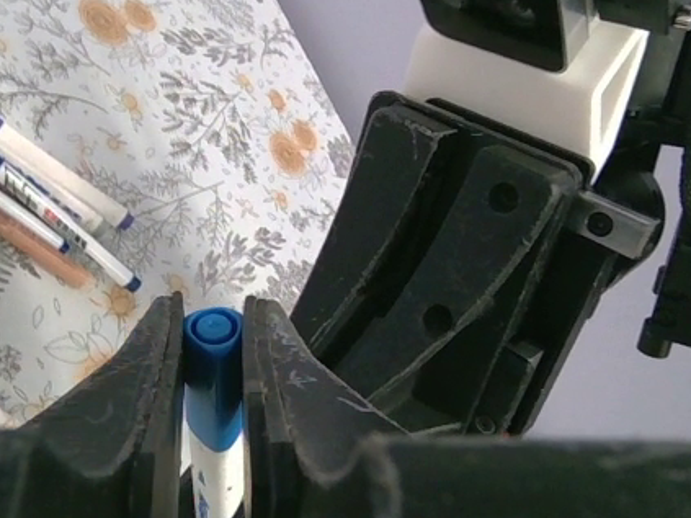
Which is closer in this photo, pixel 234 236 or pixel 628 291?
pixel 234 236

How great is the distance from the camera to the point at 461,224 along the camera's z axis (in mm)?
178

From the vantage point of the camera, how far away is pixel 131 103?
1.496ft

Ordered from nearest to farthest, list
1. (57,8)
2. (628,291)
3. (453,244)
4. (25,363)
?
(453,244) < (25,363) < (57,8) < (628,291)

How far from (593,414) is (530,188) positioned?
54.0 centimetres

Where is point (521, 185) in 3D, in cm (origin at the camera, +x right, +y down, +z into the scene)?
(4.0, -1.7, 17.3)

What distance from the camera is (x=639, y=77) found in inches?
9.03

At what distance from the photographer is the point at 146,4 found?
0.511m

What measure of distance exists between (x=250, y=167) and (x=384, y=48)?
215mm

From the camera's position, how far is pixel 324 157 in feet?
2.038

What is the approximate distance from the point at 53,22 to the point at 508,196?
1.200 ft

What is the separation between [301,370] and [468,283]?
8.4 centimetres

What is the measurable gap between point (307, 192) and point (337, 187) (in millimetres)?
45

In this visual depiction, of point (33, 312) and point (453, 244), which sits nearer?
point (453, 244)

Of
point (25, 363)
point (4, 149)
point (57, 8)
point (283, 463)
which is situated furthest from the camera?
point (57, 8)

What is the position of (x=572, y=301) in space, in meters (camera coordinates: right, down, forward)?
(0.059, 0.011, 0.198)

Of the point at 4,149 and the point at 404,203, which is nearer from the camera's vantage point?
the point at 404,203

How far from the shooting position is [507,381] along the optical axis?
199 mm

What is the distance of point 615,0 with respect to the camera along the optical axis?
0.555ft

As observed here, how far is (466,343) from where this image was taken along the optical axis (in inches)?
7.67

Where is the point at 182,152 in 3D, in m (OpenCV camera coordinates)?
(-0.114, -0.074, 0.477)

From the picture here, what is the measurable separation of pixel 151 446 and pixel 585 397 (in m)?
0.641

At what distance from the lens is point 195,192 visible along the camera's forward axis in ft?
1.545
